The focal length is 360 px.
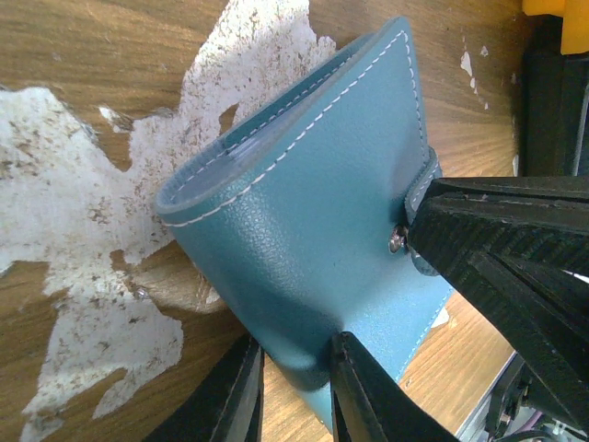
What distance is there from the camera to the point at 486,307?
8.9 cm

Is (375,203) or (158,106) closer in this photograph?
(158,106)

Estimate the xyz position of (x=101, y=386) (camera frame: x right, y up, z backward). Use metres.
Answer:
(-0.037, -0.032, -0.070)

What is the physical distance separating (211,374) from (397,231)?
0.199 feet

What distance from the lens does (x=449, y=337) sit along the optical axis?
21.7 centimetres

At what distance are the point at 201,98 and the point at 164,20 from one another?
14 millimetres

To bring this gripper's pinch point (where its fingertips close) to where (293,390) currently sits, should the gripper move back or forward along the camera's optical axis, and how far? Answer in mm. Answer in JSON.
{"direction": "forward", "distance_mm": 20}

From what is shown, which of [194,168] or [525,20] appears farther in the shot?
[525,20]

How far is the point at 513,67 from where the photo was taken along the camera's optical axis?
0.628 feet

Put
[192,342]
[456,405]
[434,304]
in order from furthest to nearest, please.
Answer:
1. [456,405]
2. [434,304]
3. [192,342]

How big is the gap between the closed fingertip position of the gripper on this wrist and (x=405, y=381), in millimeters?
112

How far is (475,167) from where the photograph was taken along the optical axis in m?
0.184

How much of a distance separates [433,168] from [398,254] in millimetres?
28

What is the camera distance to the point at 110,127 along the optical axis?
0.200ft

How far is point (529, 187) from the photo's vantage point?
7.9 centimetres

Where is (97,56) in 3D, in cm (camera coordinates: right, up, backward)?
(-3.1, 2.7, -5.7)

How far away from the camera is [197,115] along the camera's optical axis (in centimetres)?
7.2

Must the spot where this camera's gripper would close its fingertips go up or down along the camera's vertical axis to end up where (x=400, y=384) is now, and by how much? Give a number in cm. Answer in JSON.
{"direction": "down", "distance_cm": 4.5}

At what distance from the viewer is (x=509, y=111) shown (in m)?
0.202

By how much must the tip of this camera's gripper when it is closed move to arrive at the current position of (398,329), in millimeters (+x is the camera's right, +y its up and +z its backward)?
(33, 1, -20)

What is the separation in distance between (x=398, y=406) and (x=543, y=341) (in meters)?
0.050

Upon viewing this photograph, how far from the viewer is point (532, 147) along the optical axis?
225mm

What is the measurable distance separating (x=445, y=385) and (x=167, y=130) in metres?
0.241

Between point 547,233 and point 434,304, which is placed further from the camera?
point 434,304

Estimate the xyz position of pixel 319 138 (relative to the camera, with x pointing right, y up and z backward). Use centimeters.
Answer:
(0.5, 1.7, -7.1)

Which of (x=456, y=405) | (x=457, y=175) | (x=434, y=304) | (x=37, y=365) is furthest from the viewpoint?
(x=456, y=405)

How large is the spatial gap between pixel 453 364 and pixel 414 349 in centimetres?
13.2
